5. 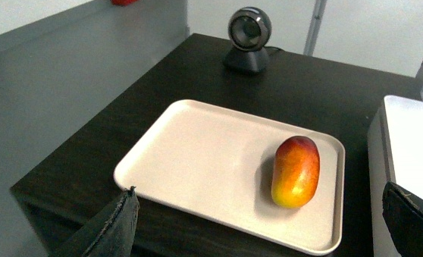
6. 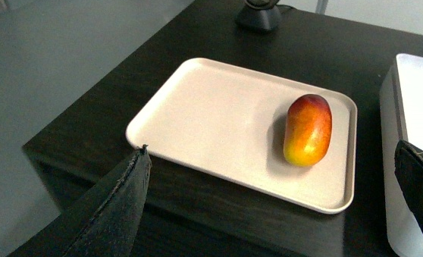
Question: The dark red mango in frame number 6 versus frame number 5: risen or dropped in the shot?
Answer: risen

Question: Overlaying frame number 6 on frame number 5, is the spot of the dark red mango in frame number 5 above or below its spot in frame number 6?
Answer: below

